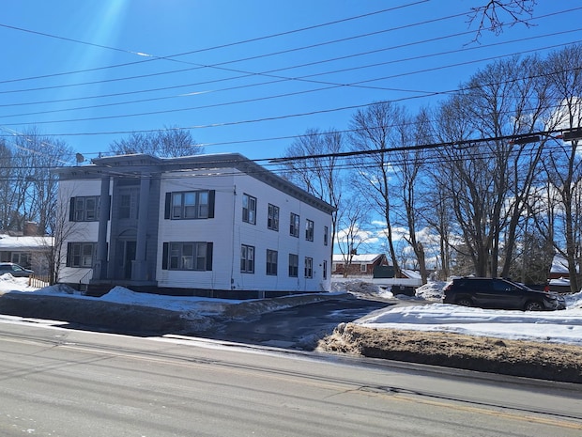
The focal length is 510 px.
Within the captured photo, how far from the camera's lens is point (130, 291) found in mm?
25984

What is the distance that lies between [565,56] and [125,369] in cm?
3678

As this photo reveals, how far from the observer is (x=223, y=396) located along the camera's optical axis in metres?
7.37

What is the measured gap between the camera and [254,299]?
91.3ft

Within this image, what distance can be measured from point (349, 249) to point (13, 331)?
5934 cm

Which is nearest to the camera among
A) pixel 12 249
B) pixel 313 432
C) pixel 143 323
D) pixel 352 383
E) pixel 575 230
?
pixel 313 432

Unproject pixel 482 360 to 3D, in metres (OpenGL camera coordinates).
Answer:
(4.62, -3.43, -12.26)

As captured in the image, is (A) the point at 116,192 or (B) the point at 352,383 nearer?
(B) the point at 352,383

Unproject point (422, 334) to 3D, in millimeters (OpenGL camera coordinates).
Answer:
(3736, -3271, -14360)

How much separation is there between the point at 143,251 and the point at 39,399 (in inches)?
864

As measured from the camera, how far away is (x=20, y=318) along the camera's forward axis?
20.6 m

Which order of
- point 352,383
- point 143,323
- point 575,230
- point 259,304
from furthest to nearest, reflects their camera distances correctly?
point 575,230
point 259,304
point 143,323
point 352,383

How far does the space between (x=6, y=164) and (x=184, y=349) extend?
47768 mm

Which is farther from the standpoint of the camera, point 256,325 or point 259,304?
point 259,304

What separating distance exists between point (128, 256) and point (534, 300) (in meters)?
21.5

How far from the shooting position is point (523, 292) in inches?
902

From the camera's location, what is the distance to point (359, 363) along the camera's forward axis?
488 inches

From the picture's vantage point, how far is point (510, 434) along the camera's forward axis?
5.92 meters

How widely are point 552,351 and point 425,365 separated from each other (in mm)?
2954

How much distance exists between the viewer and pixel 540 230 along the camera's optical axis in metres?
43.4

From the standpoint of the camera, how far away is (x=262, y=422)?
5981 millimetres

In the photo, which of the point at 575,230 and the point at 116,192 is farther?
the point at 575,230

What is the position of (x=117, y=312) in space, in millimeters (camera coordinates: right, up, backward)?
(-7076, -3835, -20732)
